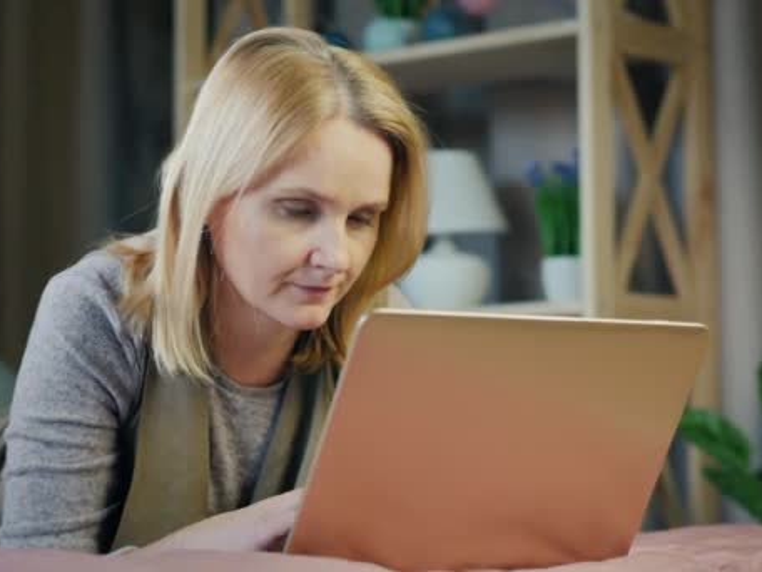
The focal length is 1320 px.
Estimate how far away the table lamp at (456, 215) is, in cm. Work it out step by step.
Opposite edges: (469, 150), (436, 309)
Real size ≈ 29.7 cm
Size in the image = √((469 - 436)² + (309 - 150)²) = 162 px
Distance from the camera = focal length · real size / size in the image = 1320 · 29.7 / 162 = 242.0 cm
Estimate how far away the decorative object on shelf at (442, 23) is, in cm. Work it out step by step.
Opposite edges: (419, 30), (461, 30)
Real size ≈ 8.0 cm
Size in the image = 461 - 419 = 42 px
Distance from the camera = focal length · real size / size in the image = 1320 · 8.0 / 42 = 251.4 cm
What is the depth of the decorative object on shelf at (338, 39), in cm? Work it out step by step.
Opposite edges: (321, 35), (353, 43)
Real size ≈ 6.0 cm
Size in the image = √((353 - 321)² + (43 - 35)²) = 33 px
Distance from the camera = focal length · real size / size in the image = 1320 · 6.0 / 33 = 240.0 cm
